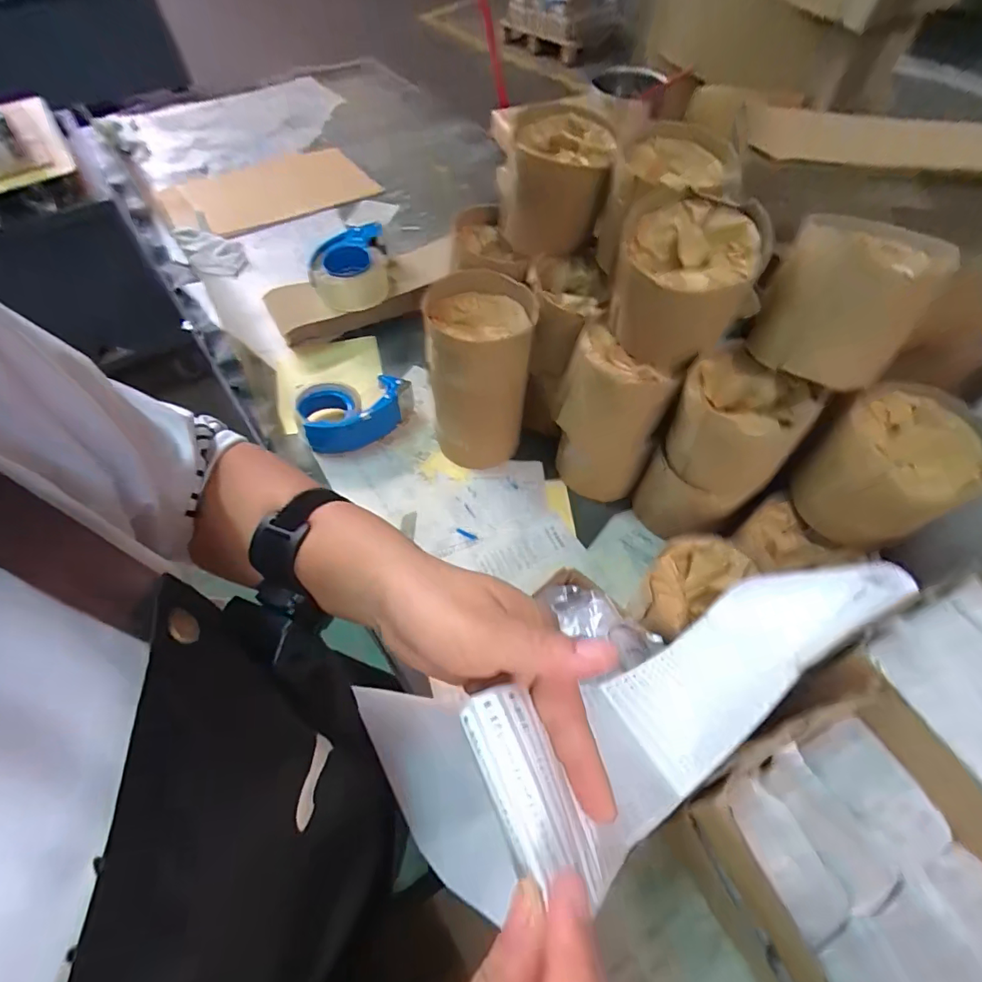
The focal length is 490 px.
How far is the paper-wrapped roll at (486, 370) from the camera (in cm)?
61.8
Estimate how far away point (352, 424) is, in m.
0.650
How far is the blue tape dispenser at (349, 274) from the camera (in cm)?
80.6
